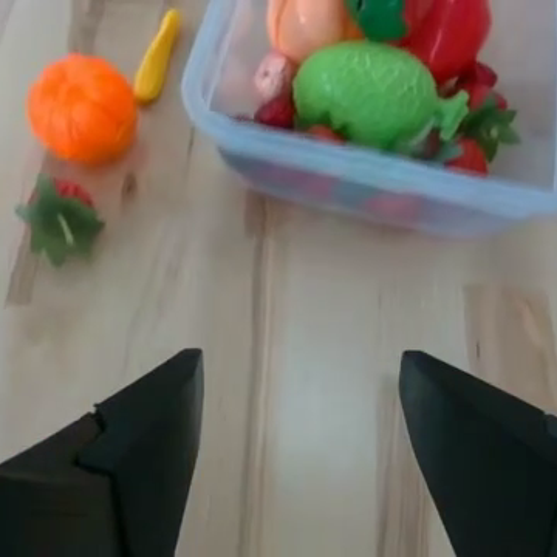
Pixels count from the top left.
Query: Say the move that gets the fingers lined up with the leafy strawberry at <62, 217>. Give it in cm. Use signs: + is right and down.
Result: -10, -1
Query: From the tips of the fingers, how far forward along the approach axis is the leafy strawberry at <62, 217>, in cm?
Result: 12
